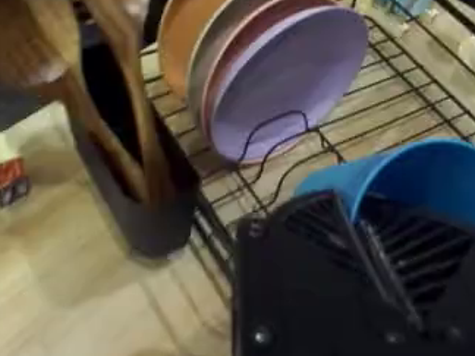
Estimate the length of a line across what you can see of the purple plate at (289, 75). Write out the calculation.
True span ≈ 17.3 cm
Edge pixels: (215, 148), (358, 14)
Span in the image = √((358 - 215)² + (148 - 14)²) = 196 px
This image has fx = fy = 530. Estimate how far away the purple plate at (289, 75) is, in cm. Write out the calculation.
Depth = focal length · true span / span in the image = 530 · 17.3 / 196 = 46.8 cm
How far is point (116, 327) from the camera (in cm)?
42.8
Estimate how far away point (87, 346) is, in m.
0.415
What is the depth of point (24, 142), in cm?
51.9
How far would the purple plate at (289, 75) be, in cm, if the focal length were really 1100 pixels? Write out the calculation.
Depth = focal length · true span / span in the image = 1100 · 17.3 / 196 = 97.1 cm
